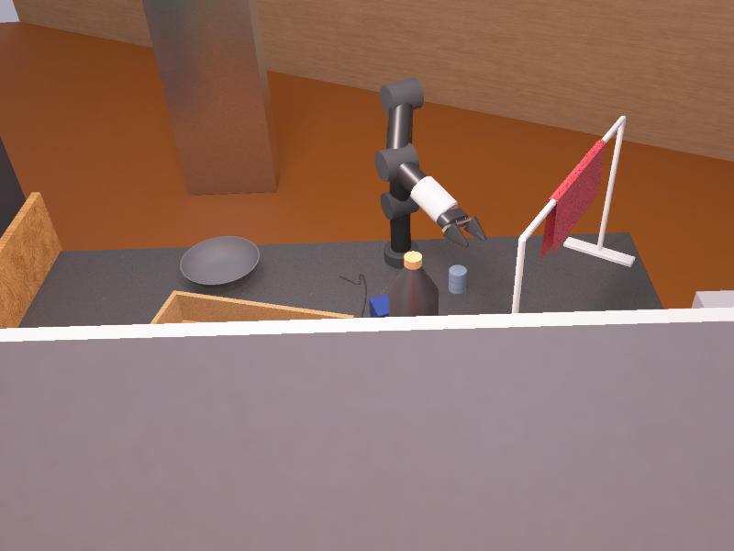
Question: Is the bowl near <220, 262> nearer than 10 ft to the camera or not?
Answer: Yes

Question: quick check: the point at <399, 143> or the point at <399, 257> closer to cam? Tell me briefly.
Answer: the point at <399, 143>

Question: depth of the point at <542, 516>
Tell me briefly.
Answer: Depth: 3.1 ft.

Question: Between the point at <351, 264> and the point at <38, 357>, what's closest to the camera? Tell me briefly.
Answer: The point at <38, 357> is the nearer one.

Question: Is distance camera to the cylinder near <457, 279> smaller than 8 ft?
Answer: Yes

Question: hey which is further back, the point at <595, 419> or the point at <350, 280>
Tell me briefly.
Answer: The more distant is the point at <350, 280>.

